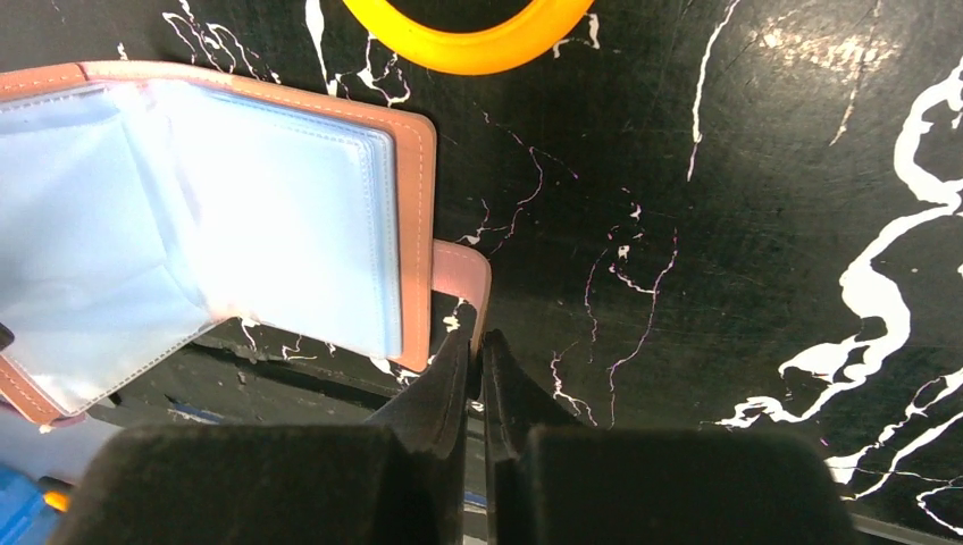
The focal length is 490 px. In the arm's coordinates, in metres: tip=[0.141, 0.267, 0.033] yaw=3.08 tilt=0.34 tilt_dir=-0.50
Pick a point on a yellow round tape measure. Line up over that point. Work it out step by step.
Yellow round tape measure: at (486, 51)
Going straight down, the gripper lands at: (491, 304)
Gap right in the image ≈ 0.003 m
Gap up in the image ≈ 0.084 m
Image right, in the arm's axes = (cos(yaw), sin(yaw)) = (cos(3.08), sin(3.08)) = (-0.998, 0.062)
Image up, in the arm's axes = (-sin(yaw), cos(yaw)) = (-0.062, -0.998)
Move = gap right × image right + gap up × image up = 0.003 × (-0.998, 0.062) + 0.084 × (-0.062, -0.998) = (-0.008, -0.084) m
New position = tip + move = (0.141, 0.267) + (-0.008, -0.084) = (0.133, 0.183) m
Length of the move = √((-0.008)² + (-0.084)²) = 0.084 m
Lined up to begin with (within 0.02 m)? 0.084 ≥ 0.02, so no
